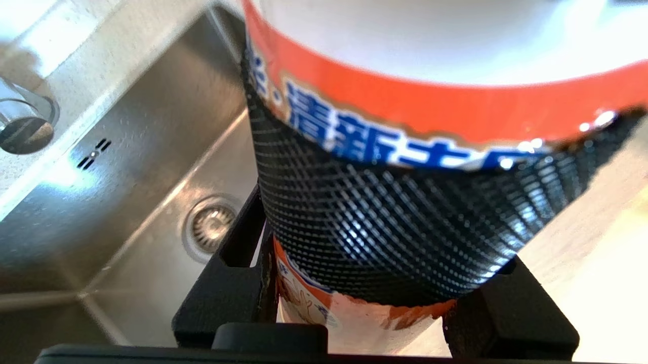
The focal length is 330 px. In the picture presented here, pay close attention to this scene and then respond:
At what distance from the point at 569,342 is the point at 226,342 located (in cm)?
7.3

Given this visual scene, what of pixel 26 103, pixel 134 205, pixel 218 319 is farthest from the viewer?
pixel 134 205

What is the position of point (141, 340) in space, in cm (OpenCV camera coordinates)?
(-28.9, 24.5, 50.9)

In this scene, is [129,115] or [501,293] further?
[129,115]

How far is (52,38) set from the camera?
37.8 cm

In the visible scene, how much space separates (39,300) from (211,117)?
34.7cm

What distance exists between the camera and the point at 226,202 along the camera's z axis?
1.837 ft

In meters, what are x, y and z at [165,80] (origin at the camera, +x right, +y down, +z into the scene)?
(-0.198, -0.130, 0.404)

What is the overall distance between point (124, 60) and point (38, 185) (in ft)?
0.579

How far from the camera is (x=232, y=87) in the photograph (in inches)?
19.12

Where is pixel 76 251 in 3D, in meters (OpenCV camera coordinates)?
(-0.344, 0.092, 0.447)

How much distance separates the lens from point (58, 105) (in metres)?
0.373

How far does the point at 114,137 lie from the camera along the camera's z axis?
399 millimetres

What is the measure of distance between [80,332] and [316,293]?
0.565m

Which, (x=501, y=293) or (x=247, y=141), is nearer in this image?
(x=501, y=293)

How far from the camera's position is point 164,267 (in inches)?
21.11

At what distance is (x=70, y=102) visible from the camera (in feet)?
1.243

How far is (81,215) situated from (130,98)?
0.549ft

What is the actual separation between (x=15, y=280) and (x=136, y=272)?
15.2 cm

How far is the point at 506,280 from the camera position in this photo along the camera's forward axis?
84mm

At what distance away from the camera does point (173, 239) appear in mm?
545

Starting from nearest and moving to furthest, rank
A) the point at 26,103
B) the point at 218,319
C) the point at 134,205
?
1. the point at 218,319
2. the point at 26,103
3. the point at 134,205
